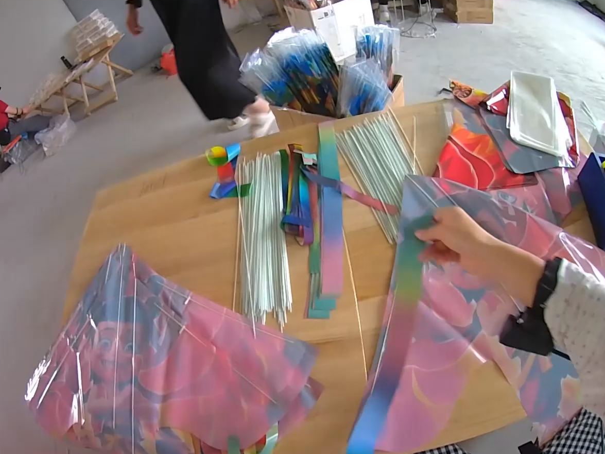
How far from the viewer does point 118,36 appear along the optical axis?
2.25 m

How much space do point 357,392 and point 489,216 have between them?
0.41 meters

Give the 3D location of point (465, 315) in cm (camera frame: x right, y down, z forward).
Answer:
(28.8, 14.9, 48.8)

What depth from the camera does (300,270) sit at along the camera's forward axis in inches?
23.62

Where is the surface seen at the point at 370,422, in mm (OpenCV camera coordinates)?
(109, 282, 395)

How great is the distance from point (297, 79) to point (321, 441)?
1.02 metres

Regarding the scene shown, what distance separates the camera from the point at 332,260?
0.60 m

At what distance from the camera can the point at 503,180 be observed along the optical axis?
0.62 metres

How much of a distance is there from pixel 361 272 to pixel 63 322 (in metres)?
0.75

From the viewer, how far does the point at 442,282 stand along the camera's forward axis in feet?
1.74

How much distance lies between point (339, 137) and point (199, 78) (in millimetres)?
821

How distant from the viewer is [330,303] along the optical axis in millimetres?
555

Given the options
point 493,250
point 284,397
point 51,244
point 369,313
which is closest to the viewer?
point 493,250

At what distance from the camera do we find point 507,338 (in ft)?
0.96

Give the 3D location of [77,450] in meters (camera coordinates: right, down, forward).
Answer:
(-0.912, 0.966, 0.835)

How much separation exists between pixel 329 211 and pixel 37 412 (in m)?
0.90

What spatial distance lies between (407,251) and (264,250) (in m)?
0.30

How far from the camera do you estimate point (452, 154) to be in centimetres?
67.3

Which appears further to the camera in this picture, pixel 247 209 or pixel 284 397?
pixel 247 209

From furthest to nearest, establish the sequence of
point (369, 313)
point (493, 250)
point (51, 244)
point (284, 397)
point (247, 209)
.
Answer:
1. point (51, 244)
2. point (247, 209)
3. point (369, 313)
4. point (284, 397)
5. point (493, 250)

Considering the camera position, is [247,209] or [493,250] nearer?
[493,250]

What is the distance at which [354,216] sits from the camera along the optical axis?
650 mm
